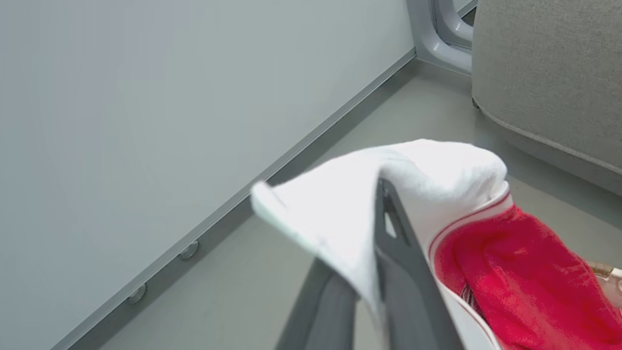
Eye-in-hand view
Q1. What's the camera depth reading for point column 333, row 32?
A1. 59.6 cm

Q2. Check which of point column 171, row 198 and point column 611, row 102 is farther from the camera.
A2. point column 171, row 198

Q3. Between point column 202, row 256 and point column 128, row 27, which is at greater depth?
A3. point column 202, row 256

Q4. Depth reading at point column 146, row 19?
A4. 44.5 cm

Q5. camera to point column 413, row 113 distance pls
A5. 72.3 cm

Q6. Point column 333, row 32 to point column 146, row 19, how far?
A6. 27.3 cm

